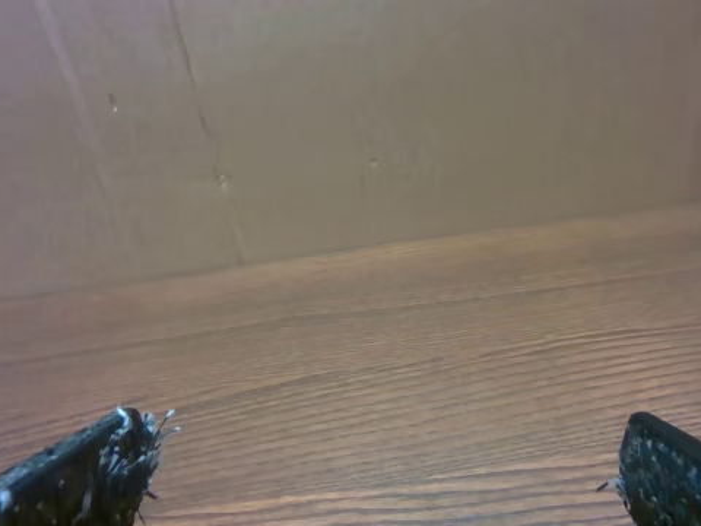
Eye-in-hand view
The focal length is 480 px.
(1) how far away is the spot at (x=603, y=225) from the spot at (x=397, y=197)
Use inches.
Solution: Approx. 10.5 inches.
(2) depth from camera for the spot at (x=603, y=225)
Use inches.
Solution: Approx. 22.7 inches.
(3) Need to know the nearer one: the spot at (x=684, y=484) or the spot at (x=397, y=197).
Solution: The spot at (x=684, y=484).
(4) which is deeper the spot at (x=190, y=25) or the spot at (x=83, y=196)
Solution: The spot at (x=83, y=196).
